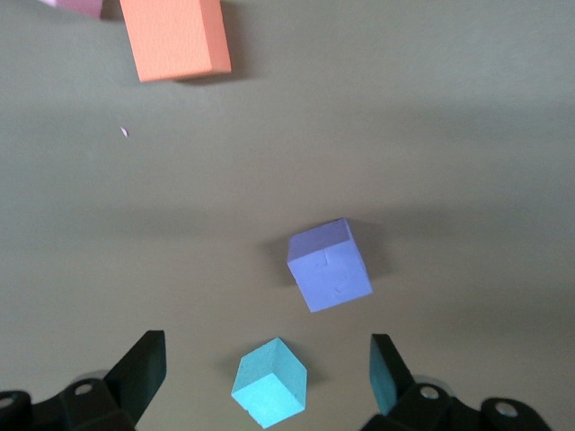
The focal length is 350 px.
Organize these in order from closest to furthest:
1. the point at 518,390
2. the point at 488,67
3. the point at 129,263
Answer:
1. the point at 488,67
2. the point at 129,263
3. the point at 518,390

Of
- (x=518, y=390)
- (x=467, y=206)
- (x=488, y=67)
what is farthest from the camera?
(x=518, y=390)

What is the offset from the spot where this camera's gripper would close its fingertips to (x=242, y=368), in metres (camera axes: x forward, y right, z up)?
(0.244, -0.046, -0.113)

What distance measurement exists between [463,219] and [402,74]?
0.156 metres

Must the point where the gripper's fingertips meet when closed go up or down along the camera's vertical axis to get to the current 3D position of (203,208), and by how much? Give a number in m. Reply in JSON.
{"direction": "up", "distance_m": 0.073}

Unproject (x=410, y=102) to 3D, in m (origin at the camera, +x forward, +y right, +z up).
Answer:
(0.316, 0.109, 0.106)

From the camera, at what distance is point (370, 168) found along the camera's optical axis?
33.9 centimetres

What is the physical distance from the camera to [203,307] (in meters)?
0.408

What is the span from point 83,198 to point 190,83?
17.2 centimetres

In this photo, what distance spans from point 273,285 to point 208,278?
0.074m

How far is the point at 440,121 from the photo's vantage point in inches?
12.60

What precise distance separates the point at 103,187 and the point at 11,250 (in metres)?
0.148

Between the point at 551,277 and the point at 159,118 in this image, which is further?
the point at 551,277

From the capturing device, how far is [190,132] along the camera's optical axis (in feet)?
1.109

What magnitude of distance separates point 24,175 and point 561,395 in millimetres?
664

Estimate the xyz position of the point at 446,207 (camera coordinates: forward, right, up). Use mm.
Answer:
(348, 156, 12)

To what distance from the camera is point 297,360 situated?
1.390ft

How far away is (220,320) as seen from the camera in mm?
412

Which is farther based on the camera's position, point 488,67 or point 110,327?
point 110,327

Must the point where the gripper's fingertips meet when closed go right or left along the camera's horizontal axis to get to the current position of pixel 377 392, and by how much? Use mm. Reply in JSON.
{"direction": "right", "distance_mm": 45}

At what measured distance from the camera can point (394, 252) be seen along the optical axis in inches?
14.52

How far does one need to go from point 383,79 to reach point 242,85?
128 mm

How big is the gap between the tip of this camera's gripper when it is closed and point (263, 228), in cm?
21.1

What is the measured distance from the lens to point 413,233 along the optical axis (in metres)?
0.360

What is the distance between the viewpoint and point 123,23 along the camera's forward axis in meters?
0.309

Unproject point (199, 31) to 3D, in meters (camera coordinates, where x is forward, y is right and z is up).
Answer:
(0.253, -0.066, 0.137)

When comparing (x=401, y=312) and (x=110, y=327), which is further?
(x=110, y=327)
